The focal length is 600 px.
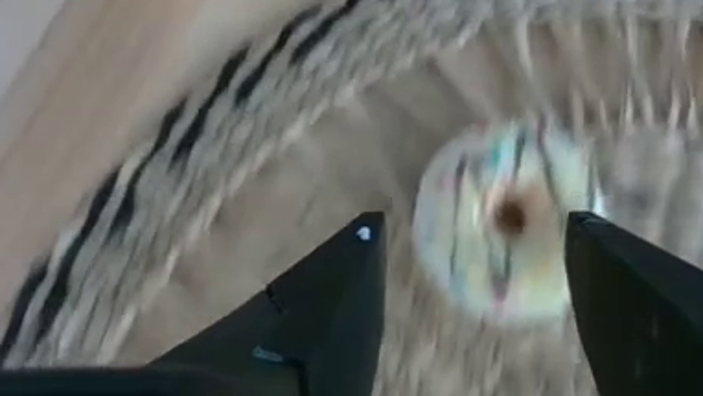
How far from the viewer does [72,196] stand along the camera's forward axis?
162 millimetres

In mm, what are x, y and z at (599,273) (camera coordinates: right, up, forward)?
(37, -11, 87)

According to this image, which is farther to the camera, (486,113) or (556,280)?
(486,113)

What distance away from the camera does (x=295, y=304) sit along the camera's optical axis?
73 mm

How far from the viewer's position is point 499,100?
16.3 centimetres

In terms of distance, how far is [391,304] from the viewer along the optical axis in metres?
0.16

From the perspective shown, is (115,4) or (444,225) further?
(115,4)

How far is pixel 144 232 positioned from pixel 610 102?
13.1 centimetres

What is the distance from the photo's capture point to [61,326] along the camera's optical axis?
15.8cm

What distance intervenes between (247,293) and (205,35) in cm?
7.0

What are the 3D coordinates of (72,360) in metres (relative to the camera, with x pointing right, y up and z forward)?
(-0.066, -0.038, 0.157)

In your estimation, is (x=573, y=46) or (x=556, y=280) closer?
(x=556, y=280)

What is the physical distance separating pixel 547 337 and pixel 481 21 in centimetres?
8.9

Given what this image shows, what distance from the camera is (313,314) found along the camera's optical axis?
0.07 meters

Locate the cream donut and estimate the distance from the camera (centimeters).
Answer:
(503,220), 14.2 centimeters

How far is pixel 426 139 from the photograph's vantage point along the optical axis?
0.532ft

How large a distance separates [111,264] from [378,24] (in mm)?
93

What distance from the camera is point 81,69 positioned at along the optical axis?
0.17 meters
